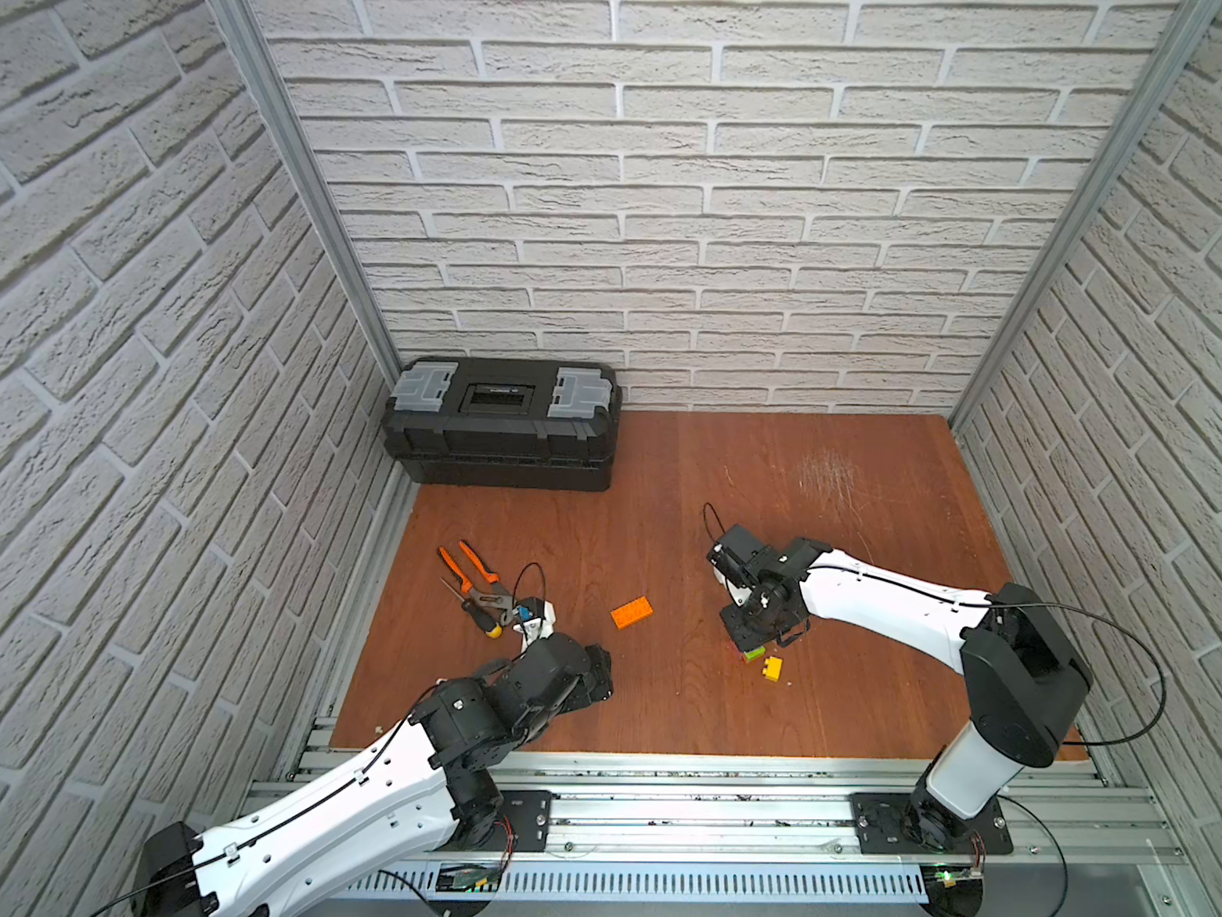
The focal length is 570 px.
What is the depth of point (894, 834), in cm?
74.6
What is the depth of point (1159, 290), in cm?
76.1
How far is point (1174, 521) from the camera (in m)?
0.736
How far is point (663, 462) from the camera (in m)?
1.164
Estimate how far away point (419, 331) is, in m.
1.101
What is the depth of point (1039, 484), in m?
1.005
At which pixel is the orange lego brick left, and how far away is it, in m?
(639, 608), 0.947 m
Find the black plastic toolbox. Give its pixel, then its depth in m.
(506, 422), 0.984 m
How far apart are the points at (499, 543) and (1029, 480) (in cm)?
97.3
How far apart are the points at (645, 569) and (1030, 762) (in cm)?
62.8
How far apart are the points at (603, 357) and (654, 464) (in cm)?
24.1
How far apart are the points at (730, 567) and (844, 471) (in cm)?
52.6
